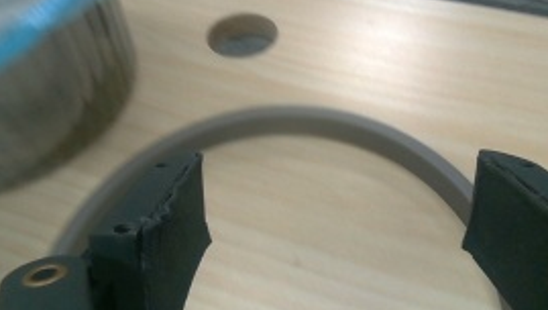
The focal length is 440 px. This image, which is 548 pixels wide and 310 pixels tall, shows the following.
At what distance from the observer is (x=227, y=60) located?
0.969 ft

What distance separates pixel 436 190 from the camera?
0.22 meters

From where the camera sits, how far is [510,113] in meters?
0.25

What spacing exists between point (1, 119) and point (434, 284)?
0.701 ft

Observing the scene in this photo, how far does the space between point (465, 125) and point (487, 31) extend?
92 millimetres

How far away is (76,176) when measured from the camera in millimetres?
246

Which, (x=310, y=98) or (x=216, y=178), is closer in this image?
(x=216, y=178)

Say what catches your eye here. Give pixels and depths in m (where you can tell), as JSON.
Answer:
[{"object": "bin", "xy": [19, 121], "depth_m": 0.219}, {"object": "ring", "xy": [345, 125]}]

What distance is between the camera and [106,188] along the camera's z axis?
0.23 metres

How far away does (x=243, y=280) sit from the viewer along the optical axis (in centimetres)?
20.4

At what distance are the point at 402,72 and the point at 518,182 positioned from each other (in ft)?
0.69

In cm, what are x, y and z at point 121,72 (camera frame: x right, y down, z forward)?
(-9.3, -5.1, 27.4)

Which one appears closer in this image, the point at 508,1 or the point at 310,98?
the point at 310,98

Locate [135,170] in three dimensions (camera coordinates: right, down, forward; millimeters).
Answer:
(-74, 8, 241)

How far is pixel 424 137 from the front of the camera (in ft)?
0.81

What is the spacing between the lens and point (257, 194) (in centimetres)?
23.1

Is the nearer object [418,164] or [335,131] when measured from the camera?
[418,164]

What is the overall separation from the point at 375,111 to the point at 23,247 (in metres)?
0.20
